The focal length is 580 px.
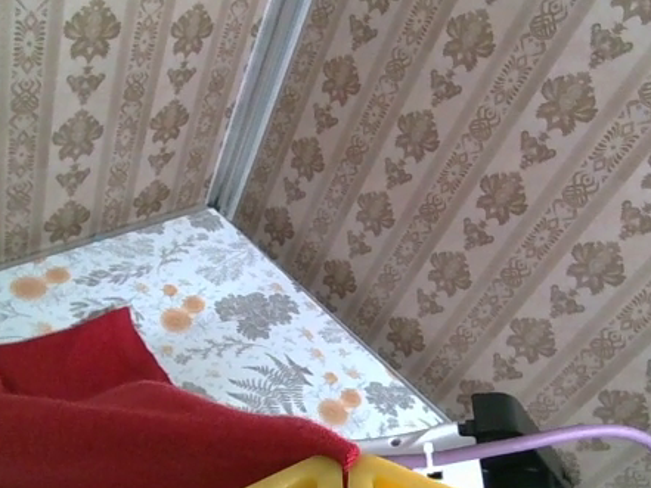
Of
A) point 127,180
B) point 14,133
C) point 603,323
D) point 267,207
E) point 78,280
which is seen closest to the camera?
point 14,133

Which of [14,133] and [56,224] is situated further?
[56,224]

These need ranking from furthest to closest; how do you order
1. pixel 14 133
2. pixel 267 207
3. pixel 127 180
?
1. pixel 267 207
2. pixel 127 180
3. pixel 14 133

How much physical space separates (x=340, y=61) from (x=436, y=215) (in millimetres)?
253

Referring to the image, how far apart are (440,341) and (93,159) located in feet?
1.769

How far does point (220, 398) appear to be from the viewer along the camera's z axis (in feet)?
2.254

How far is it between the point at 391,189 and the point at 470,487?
0.574 m

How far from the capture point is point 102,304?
2.393 feet

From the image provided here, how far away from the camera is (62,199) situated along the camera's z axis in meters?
0.755

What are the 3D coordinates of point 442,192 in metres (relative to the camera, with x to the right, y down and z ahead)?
(0.156, -0.068, 0.770)

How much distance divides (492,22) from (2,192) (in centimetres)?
60.4

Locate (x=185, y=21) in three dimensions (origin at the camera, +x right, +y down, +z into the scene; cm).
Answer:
(-17.3, -27.4, 72.3)

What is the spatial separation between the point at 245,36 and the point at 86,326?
1.473ft

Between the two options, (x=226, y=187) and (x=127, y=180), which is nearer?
(x=127, y=180)

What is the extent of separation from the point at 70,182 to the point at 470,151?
51.3cm

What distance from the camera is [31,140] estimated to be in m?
0.662

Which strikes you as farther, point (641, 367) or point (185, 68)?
point (185, 68)

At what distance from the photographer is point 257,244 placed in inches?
39.91

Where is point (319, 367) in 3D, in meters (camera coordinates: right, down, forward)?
(-0.008, 0.171, 0.785)

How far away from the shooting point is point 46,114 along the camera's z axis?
2.154 feet

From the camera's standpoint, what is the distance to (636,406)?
688 millimetres

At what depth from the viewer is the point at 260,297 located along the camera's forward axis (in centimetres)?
84.9

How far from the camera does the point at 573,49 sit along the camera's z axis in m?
0.631
